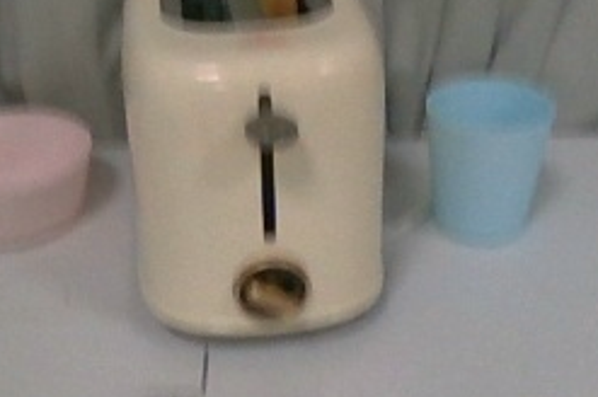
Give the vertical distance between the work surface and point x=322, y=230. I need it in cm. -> 7
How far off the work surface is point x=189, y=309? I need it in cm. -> 3
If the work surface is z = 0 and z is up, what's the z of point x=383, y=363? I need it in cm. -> 0
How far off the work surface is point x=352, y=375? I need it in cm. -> 0
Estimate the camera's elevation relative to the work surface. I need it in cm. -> 33
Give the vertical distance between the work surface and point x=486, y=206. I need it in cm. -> 3
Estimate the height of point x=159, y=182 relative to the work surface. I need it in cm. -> 10
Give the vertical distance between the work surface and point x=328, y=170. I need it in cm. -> 10
